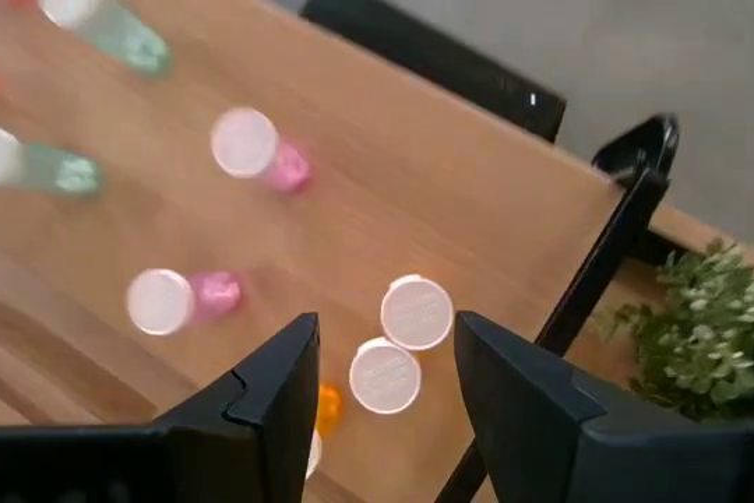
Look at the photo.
Query: Turning the photo upside down by flipping it top to bottom, on which side would the green potted plant appear, left or right?
Result: right
Query: On which side of the green potted plant, right or left as the camera sees it, should a brace go so it doesn't tip when the gripper pushes it sideways?
Result: right
